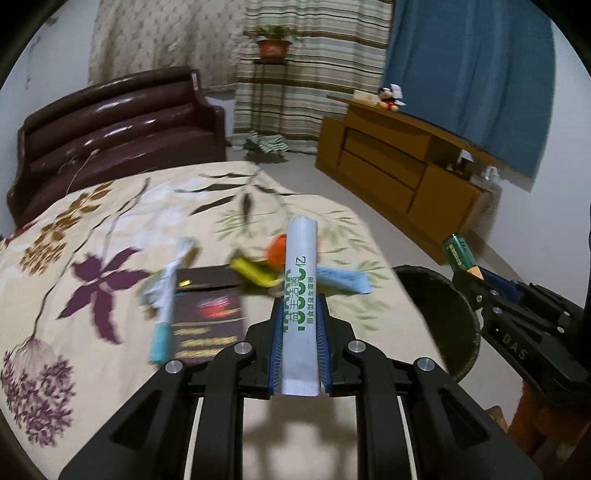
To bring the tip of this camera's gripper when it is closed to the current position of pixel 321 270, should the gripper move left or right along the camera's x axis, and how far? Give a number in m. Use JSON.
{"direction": "right", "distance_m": 0.020}

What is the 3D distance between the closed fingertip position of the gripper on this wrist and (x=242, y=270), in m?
0.077

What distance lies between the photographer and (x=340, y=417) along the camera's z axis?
124 mm

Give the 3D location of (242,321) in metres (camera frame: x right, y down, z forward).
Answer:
(-0.041, 0.053, 0.154)

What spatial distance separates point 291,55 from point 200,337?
232.9cm

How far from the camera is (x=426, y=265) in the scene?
45.31 inches

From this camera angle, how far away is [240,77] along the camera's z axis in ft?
5.651

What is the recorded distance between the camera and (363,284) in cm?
21.6

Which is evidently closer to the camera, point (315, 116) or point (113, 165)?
point (113, 165)

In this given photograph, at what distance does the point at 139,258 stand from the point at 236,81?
2354mm

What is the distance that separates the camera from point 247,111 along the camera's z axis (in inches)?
75.09

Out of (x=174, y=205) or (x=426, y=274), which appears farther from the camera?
(x=426, y=274)

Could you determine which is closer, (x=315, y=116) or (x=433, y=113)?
(x=433, y=113)

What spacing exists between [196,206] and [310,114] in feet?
6.693

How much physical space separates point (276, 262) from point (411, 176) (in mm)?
1247

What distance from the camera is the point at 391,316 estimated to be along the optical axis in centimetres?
19.2

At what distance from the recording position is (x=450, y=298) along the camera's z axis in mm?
374

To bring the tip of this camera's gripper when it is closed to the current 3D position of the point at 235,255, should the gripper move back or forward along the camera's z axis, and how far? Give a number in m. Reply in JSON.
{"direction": "forward", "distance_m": 0.063}

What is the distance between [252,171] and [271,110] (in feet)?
5.825

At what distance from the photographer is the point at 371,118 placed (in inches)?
47.99

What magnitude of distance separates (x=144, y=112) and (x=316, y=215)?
2.118m

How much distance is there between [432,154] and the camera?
101.5 centimetres

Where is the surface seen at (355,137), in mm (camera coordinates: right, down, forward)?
(397, -781, 1425)

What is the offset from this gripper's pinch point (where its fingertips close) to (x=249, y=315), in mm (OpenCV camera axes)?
(-42, 22, 52)

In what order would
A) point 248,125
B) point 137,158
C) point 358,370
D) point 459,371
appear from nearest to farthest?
point 358,370, point 459,371, point 137,158, point 248,125

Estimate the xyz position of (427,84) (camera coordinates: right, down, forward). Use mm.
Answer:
(984, -1252, 1178)

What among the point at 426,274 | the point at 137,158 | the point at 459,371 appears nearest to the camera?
the point at 459,371
